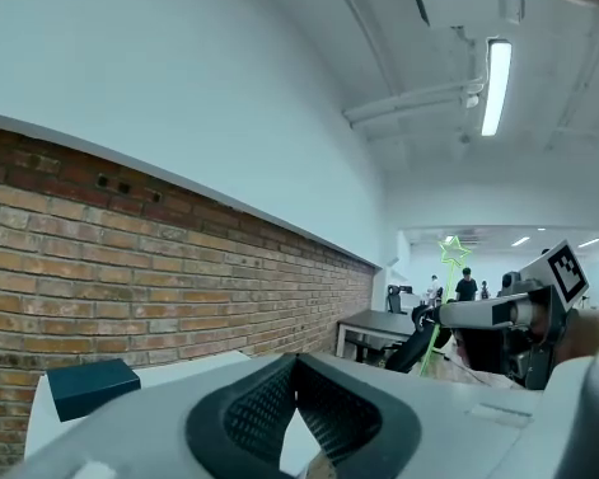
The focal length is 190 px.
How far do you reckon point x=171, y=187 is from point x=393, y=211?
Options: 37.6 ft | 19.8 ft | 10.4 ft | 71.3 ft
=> 10.4 ft
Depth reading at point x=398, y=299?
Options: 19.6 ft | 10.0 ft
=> 10.0 ft
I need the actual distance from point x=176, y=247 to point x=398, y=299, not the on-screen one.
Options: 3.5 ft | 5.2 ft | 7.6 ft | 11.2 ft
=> 11.2 ft
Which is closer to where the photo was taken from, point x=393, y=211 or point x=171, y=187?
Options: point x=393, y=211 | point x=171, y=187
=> point x=171, y=187
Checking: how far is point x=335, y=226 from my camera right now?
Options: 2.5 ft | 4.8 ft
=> 4.8 ft
